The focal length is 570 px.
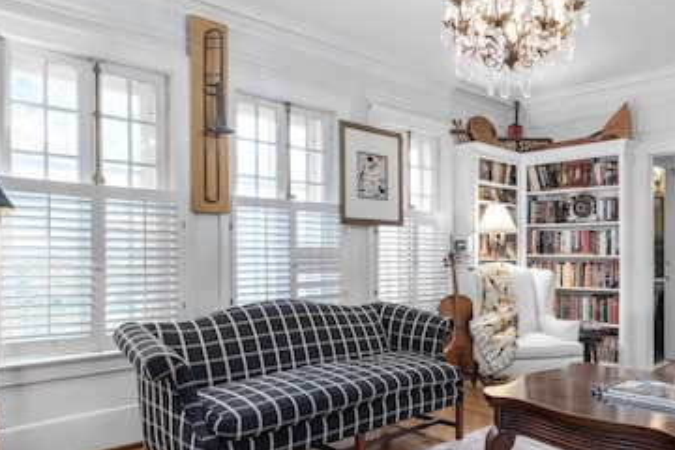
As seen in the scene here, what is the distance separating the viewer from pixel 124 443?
358 cm

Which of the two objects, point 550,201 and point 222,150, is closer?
point 222,150

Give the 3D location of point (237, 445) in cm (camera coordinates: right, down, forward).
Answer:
(-41, 93, 249)

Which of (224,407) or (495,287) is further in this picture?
(495,287)

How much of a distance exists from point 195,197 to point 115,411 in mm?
1334

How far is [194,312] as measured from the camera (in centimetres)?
379

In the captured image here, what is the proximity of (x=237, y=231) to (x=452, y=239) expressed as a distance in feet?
7.03

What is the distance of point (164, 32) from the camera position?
3780 mm

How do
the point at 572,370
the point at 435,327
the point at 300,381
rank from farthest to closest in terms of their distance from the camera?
1. the point at 435,327
2. the point at 300,381
3. the point at 572,370

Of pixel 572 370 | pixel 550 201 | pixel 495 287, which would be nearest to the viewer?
pixel 572 370

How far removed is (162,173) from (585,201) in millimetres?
3742

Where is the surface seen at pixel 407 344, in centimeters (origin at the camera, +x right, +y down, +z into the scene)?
(46, 76, 360)

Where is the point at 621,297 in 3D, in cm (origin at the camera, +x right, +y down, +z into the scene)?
(257, 65, 483)

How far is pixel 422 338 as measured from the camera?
3.50 m

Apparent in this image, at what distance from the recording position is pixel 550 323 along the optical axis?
4624 millimetres

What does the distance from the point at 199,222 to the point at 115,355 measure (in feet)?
3.00

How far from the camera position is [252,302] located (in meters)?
3.81

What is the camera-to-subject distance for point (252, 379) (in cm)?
306

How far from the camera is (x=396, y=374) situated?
3.04m

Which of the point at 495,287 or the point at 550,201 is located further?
the point at 550,201

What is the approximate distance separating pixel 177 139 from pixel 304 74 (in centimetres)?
109

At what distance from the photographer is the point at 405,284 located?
193 inches

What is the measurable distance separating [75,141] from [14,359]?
1202mm
